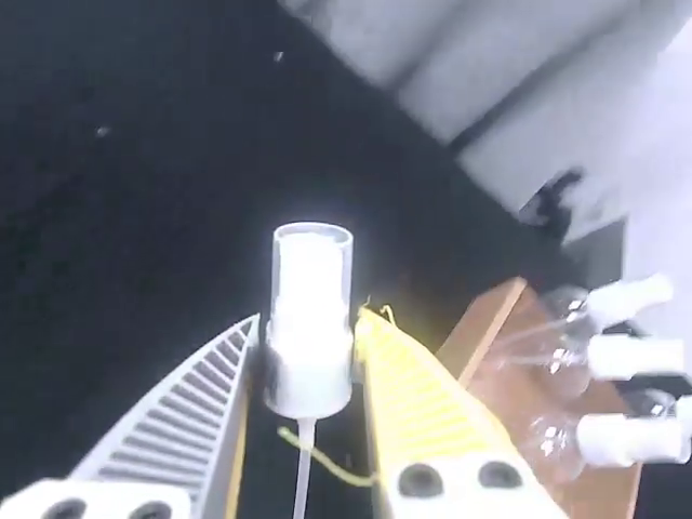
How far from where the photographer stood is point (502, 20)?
1.771 ft

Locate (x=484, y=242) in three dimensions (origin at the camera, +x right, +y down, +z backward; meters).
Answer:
(0.137, -0.010, -0.450)

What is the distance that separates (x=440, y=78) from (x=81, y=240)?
18.39 inches

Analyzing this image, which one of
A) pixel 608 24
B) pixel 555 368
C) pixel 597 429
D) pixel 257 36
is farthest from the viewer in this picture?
pixel 608 24

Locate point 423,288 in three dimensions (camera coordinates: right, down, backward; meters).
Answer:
(0.069, 0.027, -0.385)

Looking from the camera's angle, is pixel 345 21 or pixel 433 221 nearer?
pixel 433 221

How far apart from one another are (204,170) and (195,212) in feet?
0.114

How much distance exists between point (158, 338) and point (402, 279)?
0.614 ft

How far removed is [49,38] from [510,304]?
0.361 metres

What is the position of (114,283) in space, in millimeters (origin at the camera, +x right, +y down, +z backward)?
(-121, 17, -269)

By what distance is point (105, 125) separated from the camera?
30.9 cm

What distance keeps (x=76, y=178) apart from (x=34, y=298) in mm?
76

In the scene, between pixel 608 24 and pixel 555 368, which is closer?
pixel 555 368

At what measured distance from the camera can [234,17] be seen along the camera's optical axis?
1.348ft

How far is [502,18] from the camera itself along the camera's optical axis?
53.9cm

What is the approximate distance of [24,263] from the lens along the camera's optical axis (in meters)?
0.252

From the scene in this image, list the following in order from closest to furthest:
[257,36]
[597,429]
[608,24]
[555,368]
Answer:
[597,429]
[555,368]
[257,36]
[608,24]

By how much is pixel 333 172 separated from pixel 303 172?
0.028 metres

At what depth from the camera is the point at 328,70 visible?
0.442 meters

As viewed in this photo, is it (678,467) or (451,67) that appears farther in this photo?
(451,67)

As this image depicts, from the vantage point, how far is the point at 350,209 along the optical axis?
38.4 centimetres

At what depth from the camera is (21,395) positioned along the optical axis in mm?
226

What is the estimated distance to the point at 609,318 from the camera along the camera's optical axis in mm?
298
